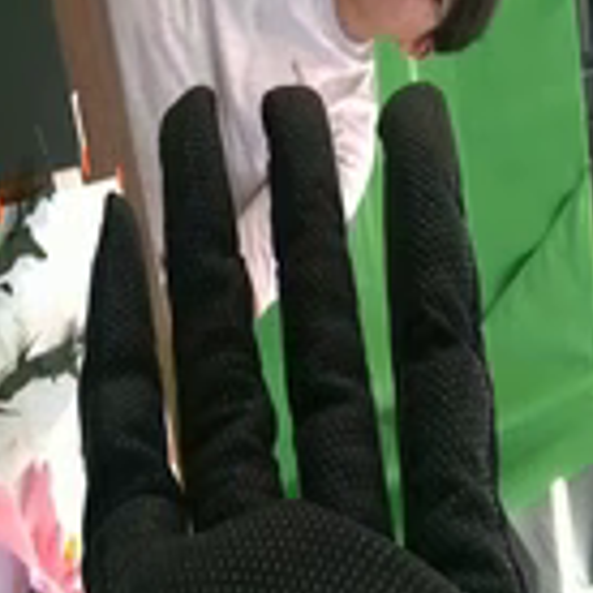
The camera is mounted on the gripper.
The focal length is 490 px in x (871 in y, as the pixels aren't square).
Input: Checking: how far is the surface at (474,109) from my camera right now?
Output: approximately 1.27 m
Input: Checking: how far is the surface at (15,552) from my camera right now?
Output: approximately 0.21 m
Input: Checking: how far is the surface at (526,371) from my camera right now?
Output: approximately 1.27 m
